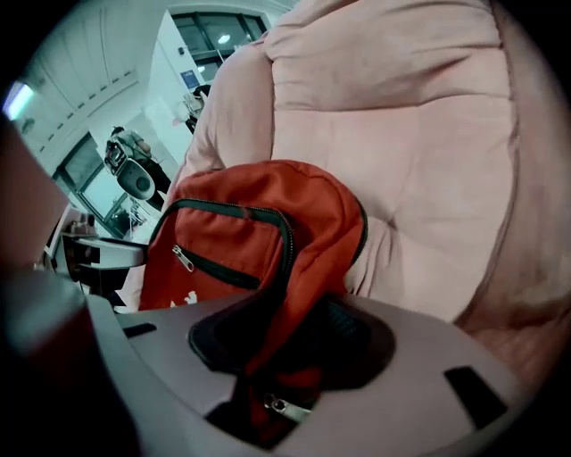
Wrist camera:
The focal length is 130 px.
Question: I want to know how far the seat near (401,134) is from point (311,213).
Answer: Approximately 12.5 cm

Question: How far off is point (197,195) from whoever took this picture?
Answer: Approximately 15.8 cm

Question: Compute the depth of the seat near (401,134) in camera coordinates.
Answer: Approximately 9.5 cm

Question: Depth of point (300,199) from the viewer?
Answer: Approximately 11.7 cm

